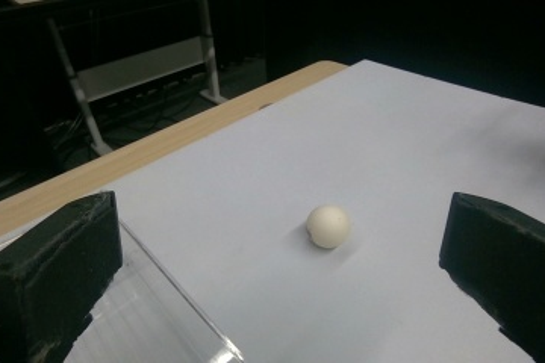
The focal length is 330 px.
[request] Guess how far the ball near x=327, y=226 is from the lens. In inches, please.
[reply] Approximately 11.5 in
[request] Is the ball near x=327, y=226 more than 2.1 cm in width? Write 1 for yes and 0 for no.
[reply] 1
